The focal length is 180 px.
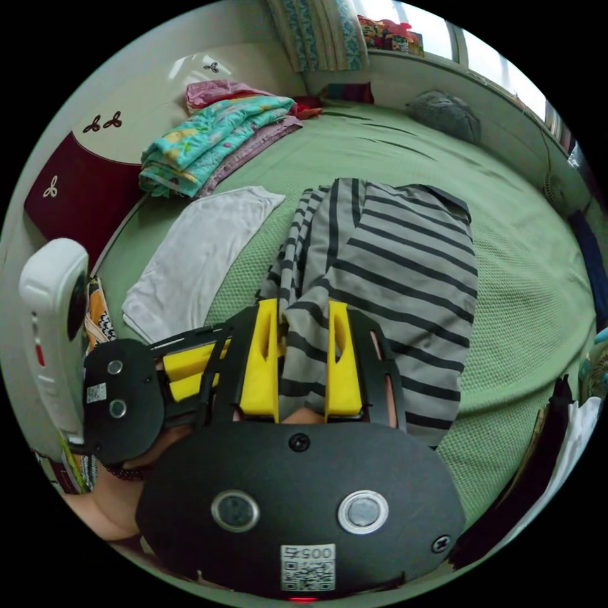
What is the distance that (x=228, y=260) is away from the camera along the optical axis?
27.1 centimetres

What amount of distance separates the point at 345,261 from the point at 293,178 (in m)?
0.296

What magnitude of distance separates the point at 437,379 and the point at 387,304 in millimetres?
110

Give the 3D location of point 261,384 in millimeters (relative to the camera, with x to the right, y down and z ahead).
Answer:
(-18, 31, 67)

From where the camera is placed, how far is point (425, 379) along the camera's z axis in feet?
0.549

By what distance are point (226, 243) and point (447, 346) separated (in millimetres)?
375

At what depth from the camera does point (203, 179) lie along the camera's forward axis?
0.351 m

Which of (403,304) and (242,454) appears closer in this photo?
(242,454)

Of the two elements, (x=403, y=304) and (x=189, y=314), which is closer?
(x=403, y=304)

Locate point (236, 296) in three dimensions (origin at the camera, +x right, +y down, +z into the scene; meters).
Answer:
(-0.102, -0.019, 0.250)

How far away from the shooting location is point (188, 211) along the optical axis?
0.365 meters

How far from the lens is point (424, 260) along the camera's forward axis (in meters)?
0.196

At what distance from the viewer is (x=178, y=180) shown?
0.335 m

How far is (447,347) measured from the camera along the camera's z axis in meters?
0.173

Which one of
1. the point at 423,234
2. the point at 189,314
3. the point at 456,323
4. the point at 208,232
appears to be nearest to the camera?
the point at 456,323

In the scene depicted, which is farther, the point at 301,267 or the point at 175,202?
the point at 175,202

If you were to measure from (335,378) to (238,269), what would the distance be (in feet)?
0.801

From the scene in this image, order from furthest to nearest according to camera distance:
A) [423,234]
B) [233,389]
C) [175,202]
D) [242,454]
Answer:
[175,202] > [423,234] > [233,389] > [242,454]

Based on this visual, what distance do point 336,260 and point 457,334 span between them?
0.596ft

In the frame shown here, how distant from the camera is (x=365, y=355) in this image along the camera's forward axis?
7.9 centimetres

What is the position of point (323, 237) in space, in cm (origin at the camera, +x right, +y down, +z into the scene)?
(2.4, -9.1, 21.5)

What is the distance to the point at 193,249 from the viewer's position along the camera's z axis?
1.012 ft

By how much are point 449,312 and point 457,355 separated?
0.181 feet
